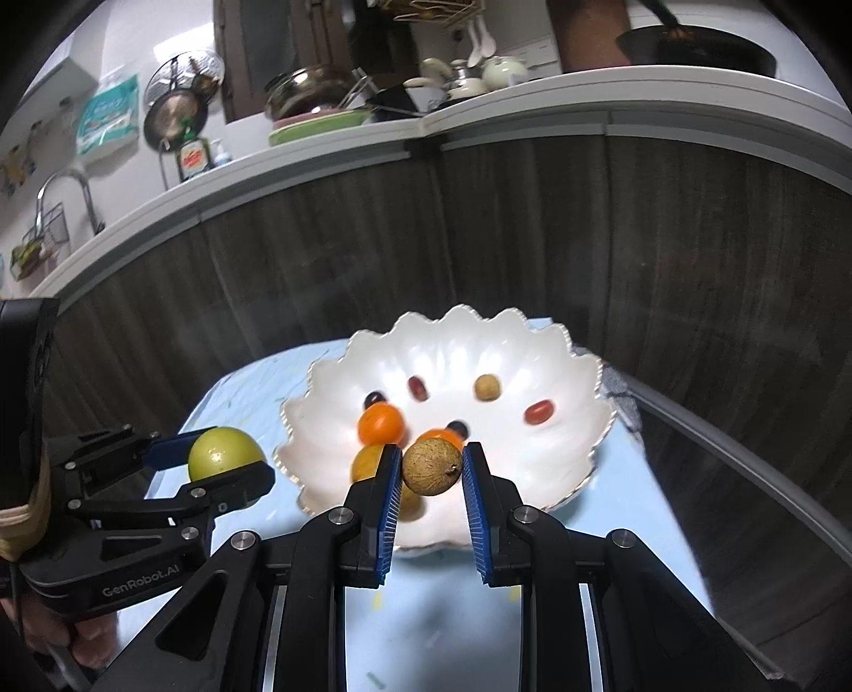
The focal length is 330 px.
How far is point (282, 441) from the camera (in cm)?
34.6
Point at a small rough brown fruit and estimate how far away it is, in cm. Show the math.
Position in the image: (430, 462)
Edge pixels: (431, 438), (431, 495)
Apparent size = 495 - 438 = 57 px
True size: about 2.1 cm
Distance from the camera = focal length * true size / apparent size = 330 * 2.1 / 57 = 12.2 cm
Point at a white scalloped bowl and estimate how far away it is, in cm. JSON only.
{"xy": [548, 457], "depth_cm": 25.3}
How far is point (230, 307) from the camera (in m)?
0.50
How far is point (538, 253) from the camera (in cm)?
45.4
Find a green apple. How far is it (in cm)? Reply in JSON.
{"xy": [220, 450], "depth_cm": 13.8}
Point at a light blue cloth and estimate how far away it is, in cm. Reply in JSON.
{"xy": [436, 630], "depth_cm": 16.6}
